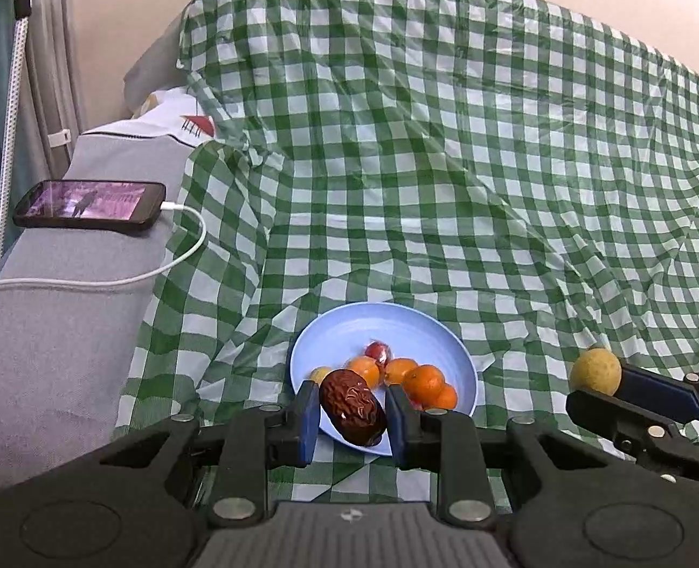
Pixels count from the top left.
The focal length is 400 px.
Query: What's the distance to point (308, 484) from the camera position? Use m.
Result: Around 0.314 m.
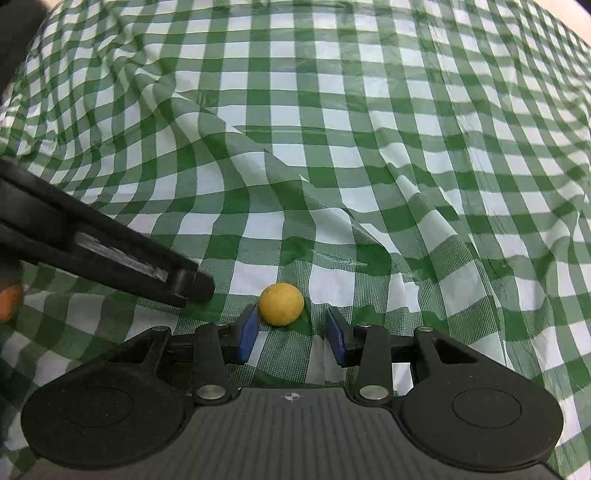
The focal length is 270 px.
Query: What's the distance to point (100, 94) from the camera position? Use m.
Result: Around 0.289 m.
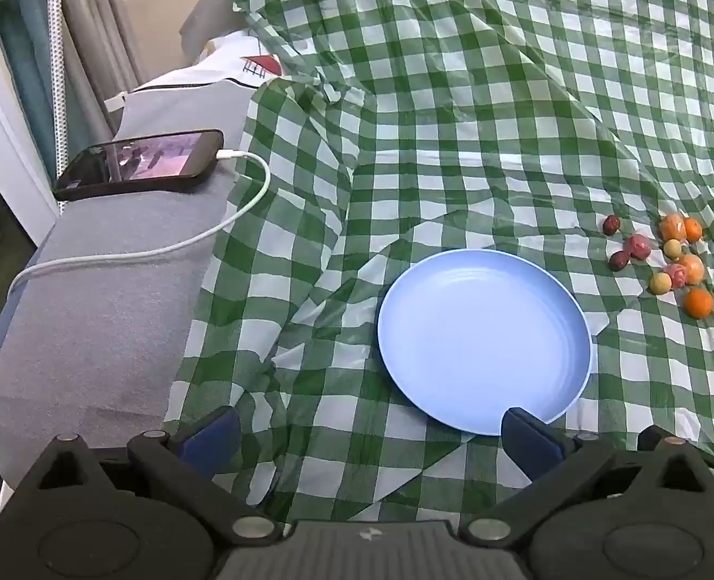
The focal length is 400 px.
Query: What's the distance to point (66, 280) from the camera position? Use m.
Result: Around 0.227 m.
